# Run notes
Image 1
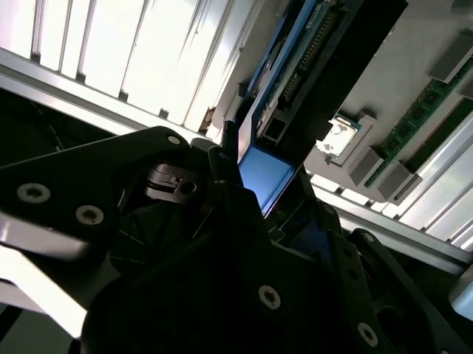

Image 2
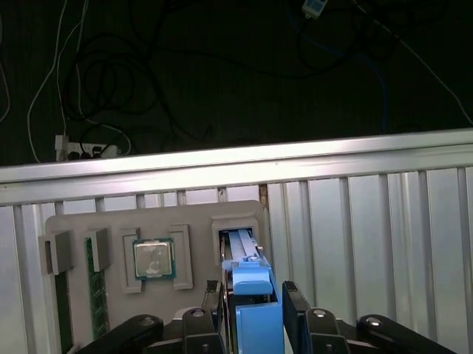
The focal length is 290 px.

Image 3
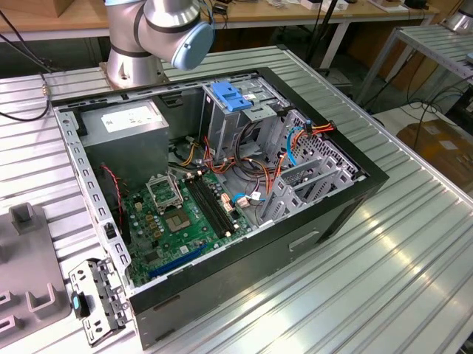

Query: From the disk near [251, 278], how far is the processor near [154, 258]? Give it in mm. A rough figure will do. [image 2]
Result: 156
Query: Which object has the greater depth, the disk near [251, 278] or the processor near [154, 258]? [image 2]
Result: processor
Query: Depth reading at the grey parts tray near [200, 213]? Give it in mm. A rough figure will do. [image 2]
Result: 279
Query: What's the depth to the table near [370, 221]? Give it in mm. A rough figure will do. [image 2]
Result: 290
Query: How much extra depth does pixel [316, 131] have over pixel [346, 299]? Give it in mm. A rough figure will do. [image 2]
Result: 843
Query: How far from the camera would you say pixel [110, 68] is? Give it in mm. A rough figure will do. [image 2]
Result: 1110
